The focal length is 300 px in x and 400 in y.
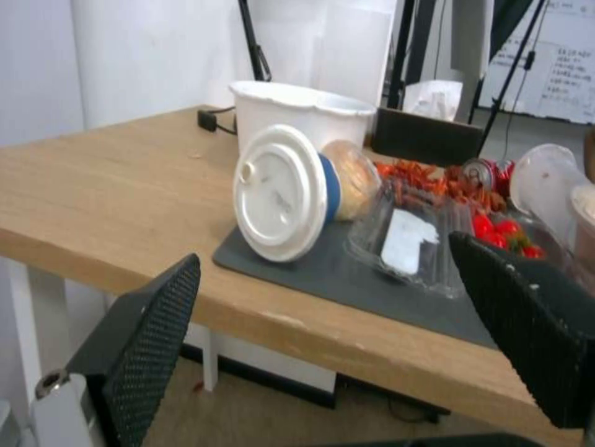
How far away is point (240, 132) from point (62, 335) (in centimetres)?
33.0

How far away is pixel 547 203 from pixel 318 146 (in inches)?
12.87

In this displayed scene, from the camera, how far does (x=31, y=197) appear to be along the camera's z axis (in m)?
0.30

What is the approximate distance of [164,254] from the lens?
0.854 ft

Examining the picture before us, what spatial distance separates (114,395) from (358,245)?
21.8cm

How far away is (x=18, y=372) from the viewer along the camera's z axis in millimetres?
823

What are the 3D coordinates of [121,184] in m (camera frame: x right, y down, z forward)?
(-0.216, -0.042, 0.363)

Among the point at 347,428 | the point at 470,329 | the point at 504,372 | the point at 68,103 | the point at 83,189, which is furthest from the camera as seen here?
the point at 347,428

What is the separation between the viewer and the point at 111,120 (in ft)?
3.05

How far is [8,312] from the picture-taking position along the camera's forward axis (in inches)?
30.25

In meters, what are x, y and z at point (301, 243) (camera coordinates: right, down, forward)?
(0.002, 0.008, 0.249)

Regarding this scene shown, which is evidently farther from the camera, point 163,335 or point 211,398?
point 211,398

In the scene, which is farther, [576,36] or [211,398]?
[576,36]

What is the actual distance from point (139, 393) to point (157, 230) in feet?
0.78

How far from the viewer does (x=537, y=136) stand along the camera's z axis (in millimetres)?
2463

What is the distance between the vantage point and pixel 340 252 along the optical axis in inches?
11.97

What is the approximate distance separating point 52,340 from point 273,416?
2.464ft

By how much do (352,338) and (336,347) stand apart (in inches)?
0.51

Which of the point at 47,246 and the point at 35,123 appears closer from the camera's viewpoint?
the point at 47,246

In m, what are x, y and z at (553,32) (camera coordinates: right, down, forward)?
(1.732, -1.012, 2.043)

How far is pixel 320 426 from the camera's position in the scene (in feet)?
3.32

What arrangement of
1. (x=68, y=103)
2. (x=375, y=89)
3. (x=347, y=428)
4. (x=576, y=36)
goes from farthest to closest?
(x=576, y=36) → (x=347, y=428) → (x=68, y=103) → (x=375, y=89)

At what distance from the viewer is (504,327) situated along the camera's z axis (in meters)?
0.09
